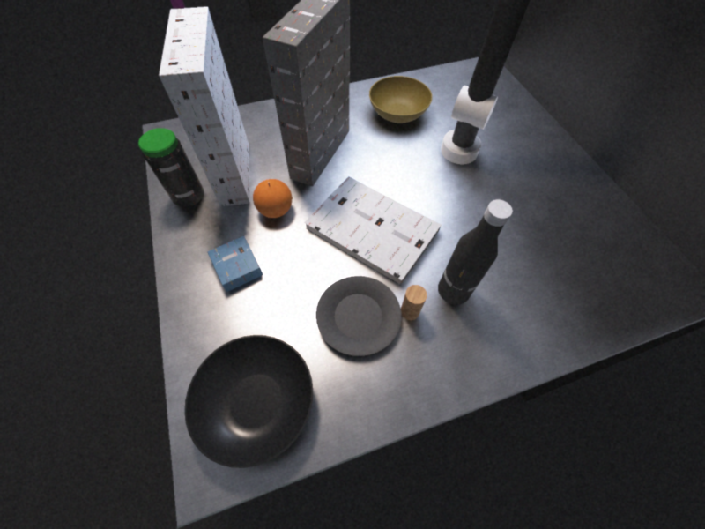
**Compared to the surface at <189, 350>, how much farther from the lens is the surface at <95, 163> in centimetres?**
around 144.8 cm

**Estimate how far from the lens the cylinder at pixel <413, 301> is. Give it in centimetres.**
around 57.0 cm

**What's nearer the camera in this picture, the bowl at pixel <248, 401> or the jar at pixel <171, 167>?**
the bowl

**How far into the scene is the surface at <392, 219>, counting from the camera in centimetres?**
around 71.4 cm

**Give me the depth of the bottle at pixel <473, 255>. Give it in centimetres.**
around 51.8 cm

